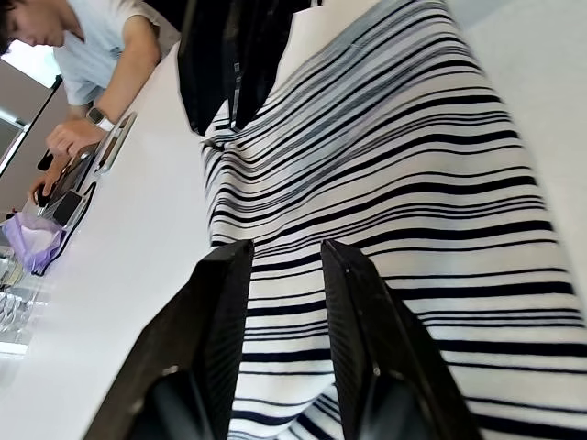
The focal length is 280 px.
Operator: is the surface at column 238, row 294 closer than 10 centimetres to the camera
Robot: Yep
Operator: At what distance from the camera does the surface at column 242, row 204 appear? Tell me briefly.
Robot: The depth is 23.7 centimetres.
Operator: Need to know if the surface at column 489, row 404 is further from the camera than the surface at column 345, row 234.
Robot: Nope
Operator: i need the depth for the surface at column 513, row 343
Tell me briefly.
Robot: 10.0 centimetres or so.
Operator: Give me the depth of the surface at column 212, row 152. Tell me briefly.
Robot: Depth: 30.9 centimetres.
Operator: How far back from the lens is the surface at column 456, row 187? Tell me briefly.
Robot: The depth is 13.3 centimetres.
